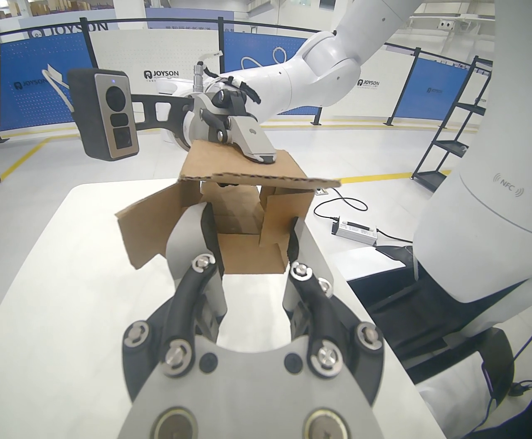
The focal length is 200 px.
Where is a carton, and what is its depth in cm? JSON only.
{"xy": [264, 217], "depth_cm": 12.5}
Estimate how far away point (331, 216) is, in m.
1.498
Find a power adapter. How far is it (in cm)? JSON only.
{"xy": [346, 229], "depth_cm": 129.3}
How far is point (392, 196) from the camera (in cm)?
175.9
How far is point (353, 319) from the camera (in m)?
0.072
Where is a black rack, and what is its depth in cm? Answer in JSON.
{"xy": [431, 178], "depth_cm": 198.7}
